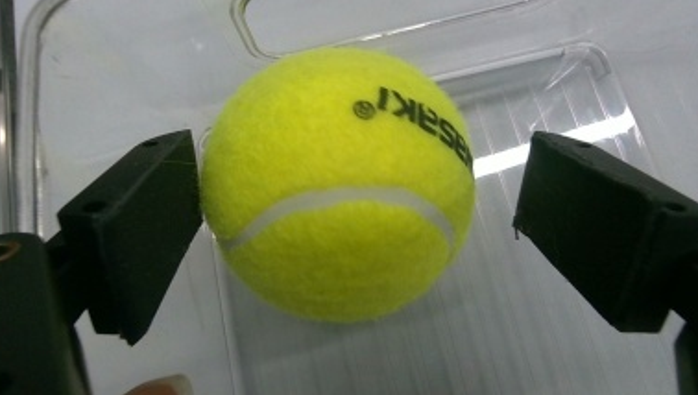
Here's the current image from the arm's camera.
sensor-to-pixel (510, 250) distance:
13 centimetres
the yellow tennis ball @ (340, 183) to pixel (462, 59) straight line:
10 centimetres
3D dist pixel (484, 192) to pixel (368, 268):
7 centimetres
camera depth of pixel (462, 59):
14 centimetres
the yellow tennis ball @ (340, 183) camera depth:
7 centimetres
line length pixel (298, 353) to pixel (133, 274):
7 centimetres
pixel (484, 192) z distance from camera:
14 centimetres
